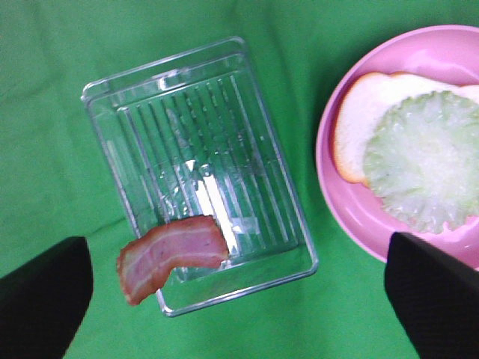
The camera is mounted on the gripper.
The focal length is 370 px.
> What is the vector from the point where the gripper's fingertips close together to the bacon? Camera axes: x forward, y left, z up. Unit: mm.
[218, 45, -41]
